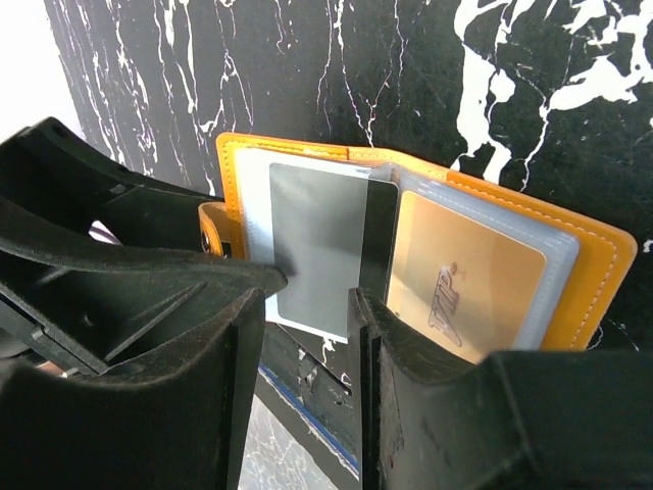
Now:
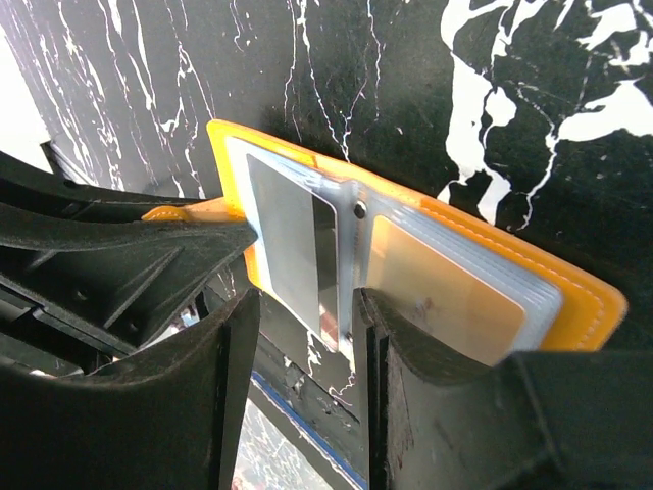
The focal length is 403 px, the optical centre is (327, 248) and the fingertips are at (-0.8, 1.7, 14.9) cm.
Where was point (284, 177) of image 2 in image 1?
[317, 171]
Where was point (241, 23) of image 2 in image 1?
[284, 30]
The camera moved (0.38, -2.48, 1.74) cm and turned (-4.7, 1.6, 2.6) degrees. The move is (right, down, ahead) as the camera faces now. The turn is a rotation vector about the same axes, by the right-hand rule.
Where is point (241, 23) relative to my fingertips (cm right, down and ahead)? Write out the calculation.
Match in image 1: (284, 30)
Lens distortion: small
Corrected for the turn = (284, 30) rotated by (4.7, -1.6, -2.6) degrees = (259, -13)
Shift in y = -13 - 23 = -36 px
Pixels from centre = -13 - 248 = -261 px
Depth = (focal length * move down - pixels from centre * move ahead) / shift = (403 * (-2.48) - (-261) * 1.74) / (-36) = (-999.44 - (-454.14)) / (-36) = -545.3 / (-36) = 15.1 cm
Right of the camera = (x - centre x) * depth / focal length = (241 - 327) * 15.1 / 403 = -3.2 cm
Down from the camera = (y - centre y) * depth / focal length = (23 - 248) * 15.1 / 403 = -8.4 cm
Offset = (right, down, depth) - fingertips = (-3.2, -8.4, 15.1) - (-0.8, 1.7, 14.9) = (-2.4, -10.1, 0.2) cm
Is that point where the fingertips would close? no
